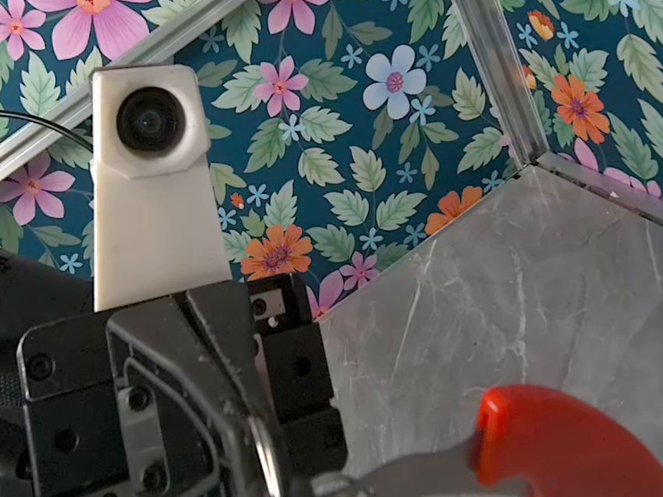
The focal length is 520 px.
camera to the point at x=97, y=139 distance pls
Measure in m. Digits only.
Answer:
0.158
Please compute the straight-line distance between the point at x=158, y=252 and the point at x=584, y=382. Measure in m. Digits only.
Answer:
0.425
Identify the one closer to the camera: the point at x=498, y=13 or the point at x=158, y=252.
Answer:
point at x=158, y=252
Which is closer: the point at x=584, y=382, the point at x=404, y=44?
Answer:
point at x=584, y=382
